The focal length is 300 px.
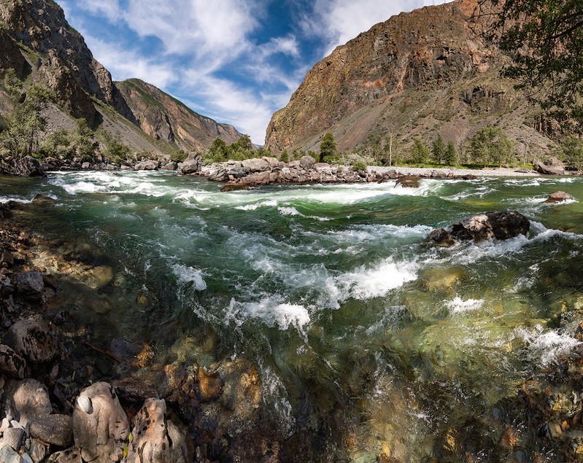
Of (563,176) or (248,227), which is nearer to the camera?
(248,227)

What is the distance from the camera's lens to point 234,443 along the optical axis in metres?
4.97

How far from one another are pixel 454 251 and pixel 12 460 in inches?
476

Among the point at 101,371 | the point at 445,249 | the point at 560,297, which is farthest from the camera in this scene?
the point at 445,249

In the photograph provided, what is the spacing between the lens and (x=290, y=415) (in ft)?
17.7

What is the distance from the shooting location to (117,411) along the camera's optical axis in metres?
4.73

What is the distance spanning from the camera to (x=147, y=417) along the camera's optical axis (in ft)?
15.5

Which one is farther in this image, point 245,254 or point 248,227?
point 248,227

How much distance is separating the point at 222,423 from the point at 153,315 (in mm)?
3668

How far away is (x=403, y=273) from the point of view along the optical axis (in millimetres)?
9531

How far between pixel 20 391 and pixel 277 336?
4.59 meters

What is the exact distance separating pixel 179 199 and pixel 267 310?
19391 mm

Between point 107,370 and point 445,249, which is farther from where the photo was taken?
point 445,249

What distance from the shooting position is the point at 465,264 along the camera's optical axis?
31.7 feet

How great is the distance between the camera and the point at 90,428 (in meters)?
4.39

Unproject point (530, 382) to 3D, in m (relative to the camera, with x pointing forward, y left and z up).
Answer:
(5.12, -4.13, -2.61)

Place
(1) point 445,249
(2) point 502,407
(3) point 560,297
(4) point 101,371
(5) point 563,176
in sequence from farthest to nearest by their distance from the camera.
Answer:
1. (5) point 563,176
2. (1) point 445,249
3. (3) point 560,297
4. (4) point 101,371
5. (2) point 502,407

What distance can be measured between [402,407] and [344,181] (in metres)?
39.4

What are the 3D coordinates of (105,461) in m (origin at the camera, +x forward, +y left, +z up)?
(4.25, 2.67, -3.29)

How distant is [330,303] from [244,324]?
2456 mm

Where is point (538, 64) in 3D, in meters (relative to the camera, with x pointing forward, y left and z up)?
(9.08, -7.56, 5.12)

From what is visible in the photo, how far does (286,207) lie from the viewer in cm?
2192

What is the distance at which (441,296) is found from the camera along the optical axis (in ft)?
26.4
